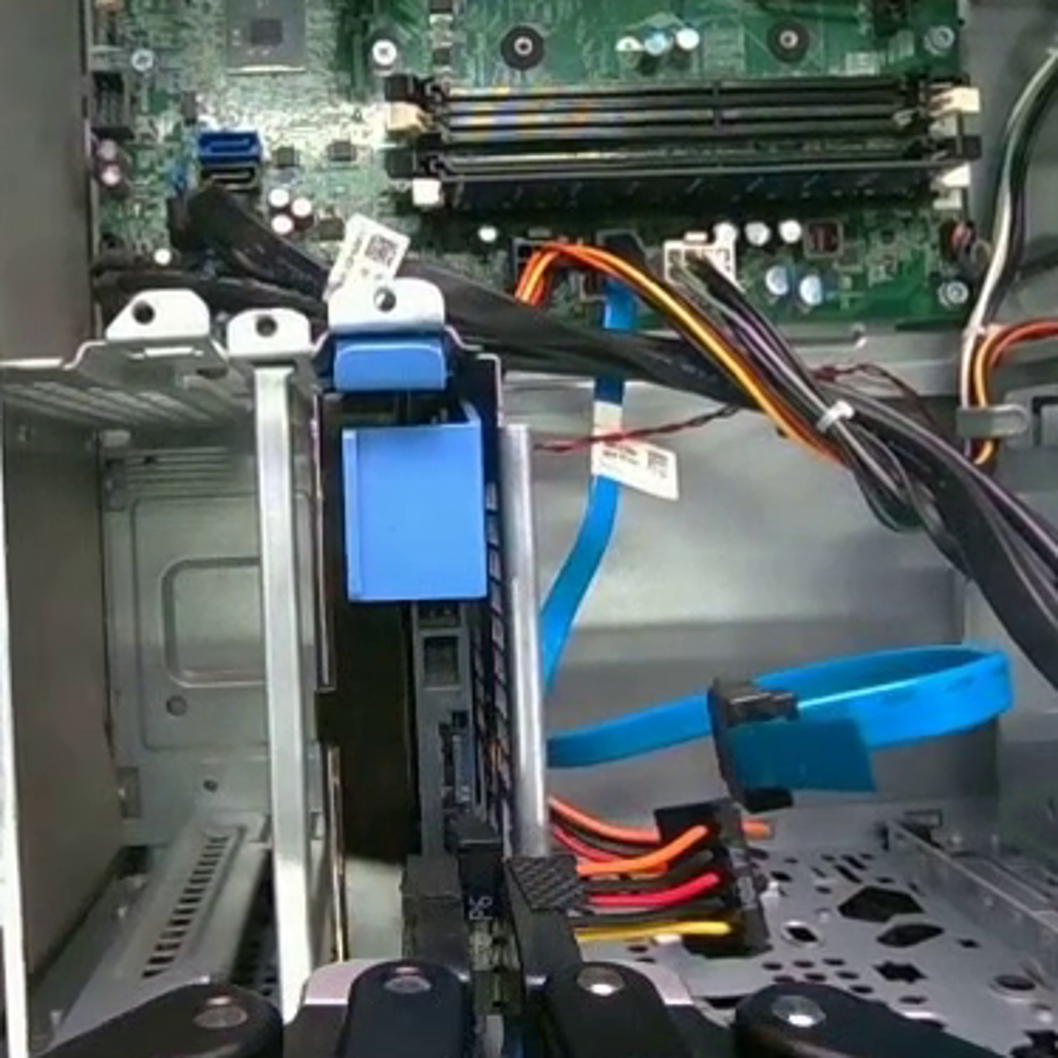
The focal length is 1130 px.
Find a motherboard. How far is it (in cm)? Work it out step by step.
Location: (490, 24)
Edges: (91, 55), (957, 55)
Span in pixels = 957 - 91 = 866 px
Physical span ≈ 24.4 cm
Depth = focal length × physical span / span in pixels = 1130 × 24.4 / 866 = 31.8 cm
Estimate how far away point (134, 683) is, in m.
0.320
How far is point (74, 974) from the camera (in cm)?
22.2
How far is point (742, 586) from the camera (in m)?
0.331
